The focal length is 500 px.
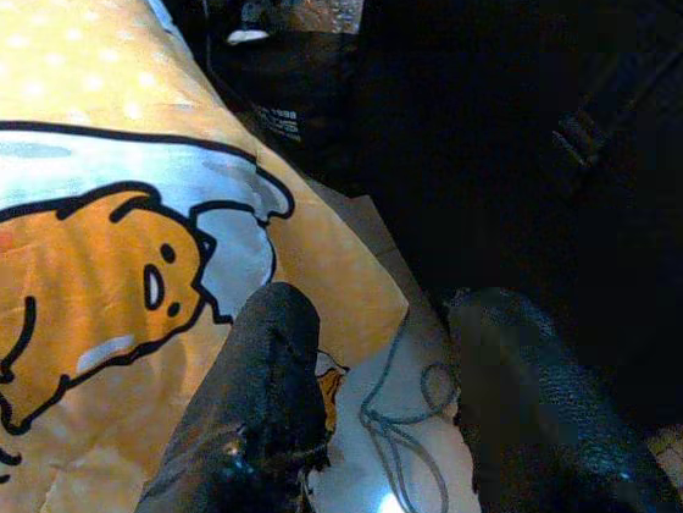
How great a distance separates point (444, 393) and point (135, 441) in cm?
58.5

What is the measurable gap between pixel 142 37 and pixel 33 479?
0.298 meters

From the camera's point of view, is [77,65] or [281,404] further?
[77,65]

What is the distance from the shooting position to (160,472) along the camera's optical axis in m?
0.062

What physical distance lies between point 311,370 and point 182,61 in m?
0.321

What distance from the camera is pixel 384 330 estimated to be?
525 mm

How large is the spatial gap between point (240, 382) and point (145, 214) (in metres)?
0.243

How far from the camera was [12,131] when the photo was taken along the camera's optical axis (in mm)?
265

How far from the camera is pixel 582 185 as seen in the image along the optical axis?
1.714ft

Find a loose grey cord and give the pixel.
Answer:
[399, 432]

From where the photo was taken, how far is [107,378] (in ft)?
1.026

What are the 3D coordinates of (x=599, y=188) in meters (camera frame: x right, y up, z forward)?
(0.260, 0.068, 0.505)

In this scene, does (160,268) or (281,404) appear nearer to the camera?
(281,404)

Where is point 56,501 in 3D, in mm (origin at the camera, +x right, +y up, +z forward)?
(-198, -170, 346)

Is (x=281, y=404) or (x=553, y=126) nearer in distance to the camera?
(x=281, y=404)

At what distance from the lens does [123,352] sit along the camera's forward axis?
1.010ft

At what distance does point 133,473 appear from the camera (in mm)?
397

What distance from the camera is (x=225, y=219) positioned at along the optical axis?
12.55 inches
